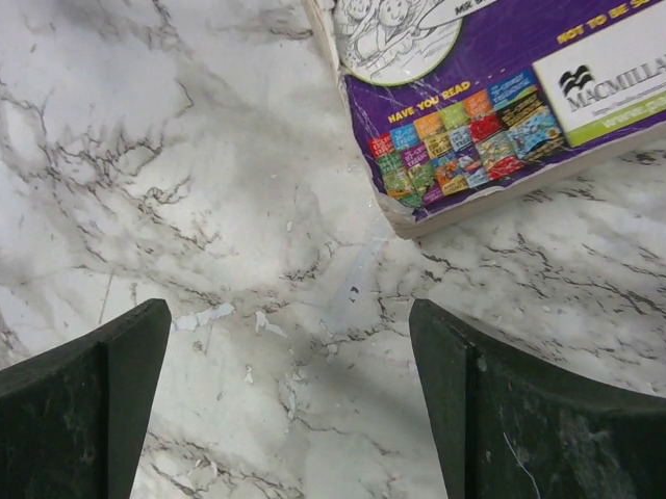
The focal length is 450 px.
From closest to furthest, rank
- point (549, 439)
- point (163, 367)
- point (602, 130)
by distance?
1. point (549, 439)
2. point (602, 130)
3. point (163, 367)

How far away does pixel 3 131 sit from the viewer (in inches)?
10.52

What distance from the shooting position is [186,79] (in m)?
0.21

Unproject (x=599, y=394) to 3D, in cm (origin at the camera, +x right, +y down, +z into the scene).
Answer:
(4.2, 2.3, 7.3)

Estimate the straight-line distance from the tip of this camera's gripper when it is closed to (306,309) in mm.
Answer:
44

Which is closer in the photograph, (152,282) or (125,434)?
(125,434)

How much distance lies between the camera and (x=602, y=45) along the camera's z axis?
0.427 feet

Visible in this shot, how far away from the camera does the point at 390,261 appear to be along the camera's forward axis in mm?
179

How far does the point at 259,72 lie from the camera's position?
0.20 meters

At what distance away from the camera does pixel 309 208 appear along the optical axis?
0.19 m

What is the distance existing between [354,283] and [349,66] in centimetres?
8.2

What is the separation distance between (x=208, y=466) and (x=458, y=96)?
19.3 cm

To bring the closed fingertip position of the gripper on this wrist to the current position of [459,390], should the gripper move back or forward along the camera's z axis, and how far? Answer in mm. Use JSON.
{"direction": "back", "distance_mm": 44}

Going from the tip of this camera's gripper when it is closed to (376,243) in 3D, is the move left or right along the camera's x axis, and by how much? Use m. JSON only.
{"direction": "right", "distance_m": 0.032}

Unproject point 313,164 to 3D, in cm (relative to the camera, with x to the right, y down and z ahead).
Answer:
(-0.8, -3.6, 19.1)

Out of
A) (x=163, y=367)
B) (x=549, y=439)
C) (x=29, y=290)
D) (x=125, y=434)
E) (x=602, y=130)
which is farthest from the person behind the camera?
(x=29, y=290)

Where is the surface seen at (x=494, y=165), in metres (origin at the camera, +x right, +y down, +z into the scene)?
(0.048, -0.025, 0.137)

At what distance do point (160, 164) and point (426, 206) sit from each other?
0.14 meters

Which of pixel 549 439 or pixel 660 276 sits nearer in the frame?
pixel 549 439

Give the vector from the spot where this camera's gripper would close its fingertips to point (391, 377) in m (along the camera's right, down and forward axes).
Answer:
(0.038, 0.031, 0.030)

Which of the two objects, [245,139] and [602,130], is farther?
[245,139]

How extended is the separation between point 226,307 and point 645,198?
0.17 m

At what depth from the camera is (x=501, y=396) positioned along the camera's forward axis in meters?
0.08

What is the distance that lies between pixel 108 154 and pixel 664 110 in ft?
0.77

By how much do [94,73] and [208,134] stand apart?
0.09 meters

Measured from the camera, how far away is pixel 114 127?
0.762ft

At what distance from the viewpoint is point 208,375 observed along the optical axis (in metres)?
0.21
